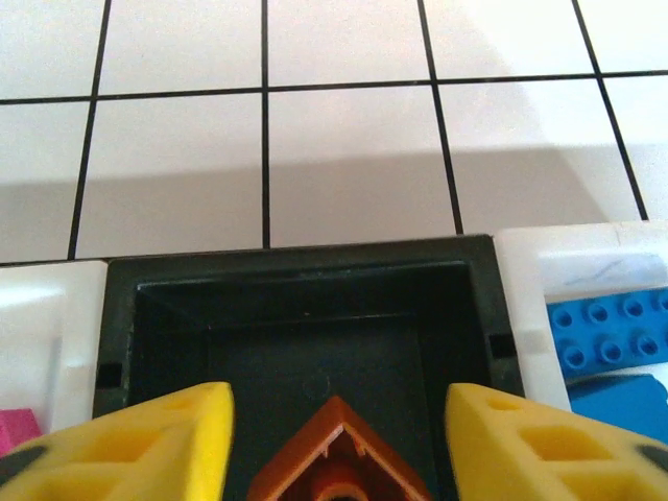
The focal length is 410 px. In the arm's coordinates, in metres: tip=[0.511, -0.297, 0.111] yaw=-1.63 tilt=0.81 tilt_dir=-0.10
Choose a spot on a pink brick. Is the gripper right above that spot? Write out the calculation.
Pink brick: pixel (19, 427)
Going straight down, the gripper lands at: (327, 403)
Error right in the image: about -0.129 m
Error up in the image: about -0.011 m
Image right, in the arm's axes = (cos(yaw), sin(yaw)) = (cos(-1.63), sin(-1.63)) = (-0.059, -0.998)
Image up, in the arm's axes = (-sin(yaw), cos(yaw)) = (0.998, -0.059)
Move = error right * image right + error up * image up = -0.129 * (-0.059, -0.998) + (-0.011) * (0.998, -0.059) = (-0.003, 0.129) m
New position = tip + move = (0.511, -0.297) + (-0.003, 0.129) = (0.508, -0.168) m
Length of the move = sqrt((-0.003)^2 + 0.129^2) = 0.129 m
Lined up (within 0.02 m)? 0.129 >= 0.02, so no
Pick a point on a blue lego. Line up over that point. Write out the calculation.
Blue lego: pixel (618, 331)
Going straight down, the gripper lands at: (327, 403)
Error right in the image: about 0.123 m
Error up in the image: about 0.029 m
Image right, in the arm's axes = (cos(yaw), sin(yaw)) = (cos(-1.63), sin(-1.63)) = (-0.059, -0.998)
Image up, in the arm's axes = (-sin(yaw), cos(yaw)) = (0.998, -0.059)
Move = error right * image right + error up * image up = 0.123 * (-0.059, -0.998) + 0.029 * (0.998, -0.059) = (0.022, -0.124) m
New position = tip + move = (0.511, -0.297) + (0.022, -0.124) = (0.533, -0.421) m
Length of the move = sqrt(0.022^2 + (-0.124)^2) = 0.126 m
Lined up before the move (within 0.02 m)? 0.126 >= 0.02, so no
